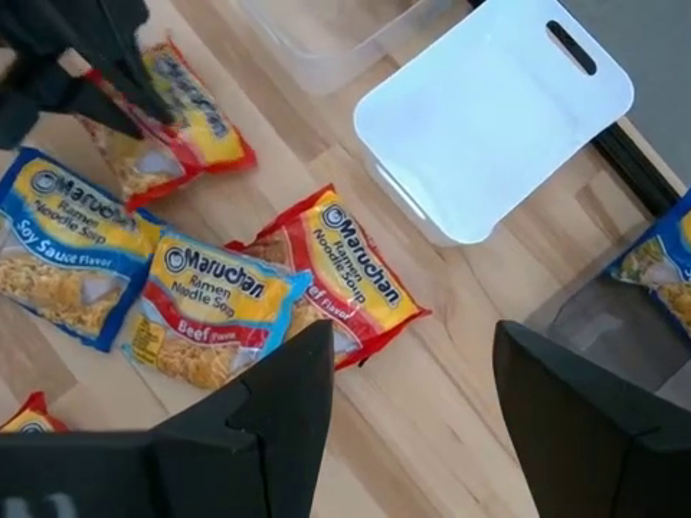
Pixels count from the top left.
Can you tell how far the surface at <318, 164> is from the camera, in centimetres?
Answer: About 42.9 centimetres.
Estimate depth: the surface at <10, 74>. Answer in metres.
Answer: About 0.310 metres.
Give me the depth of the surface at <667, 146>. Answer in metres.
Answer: About 1.265 metres.
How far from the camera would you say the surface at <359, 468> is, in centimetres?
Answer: About 39.2 centimetres.
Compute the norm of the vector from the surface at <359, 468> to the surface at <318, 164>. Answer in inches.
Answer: About 10.6 inches.
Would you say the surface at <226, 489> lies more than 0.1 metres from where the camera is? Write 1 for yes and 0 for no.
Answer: 0
